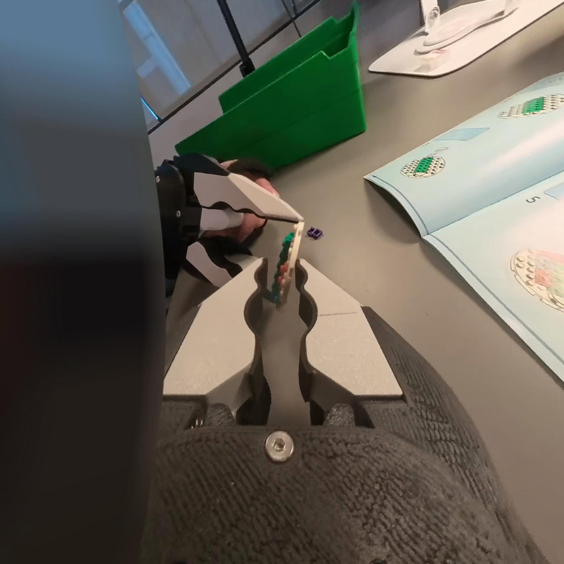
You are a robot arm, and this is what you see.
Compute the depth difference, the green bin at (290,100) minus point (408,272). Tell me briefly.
Estimated 4.9 inches.
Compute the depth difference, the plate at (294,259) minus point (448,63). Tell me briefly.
Estimated -6.8 inches.
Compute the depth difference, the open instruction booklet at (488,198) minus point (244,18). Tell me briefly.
Estimated -69.8 inches.
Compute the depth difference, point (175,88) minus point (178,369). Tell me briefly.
Estimated 85.6 inches.
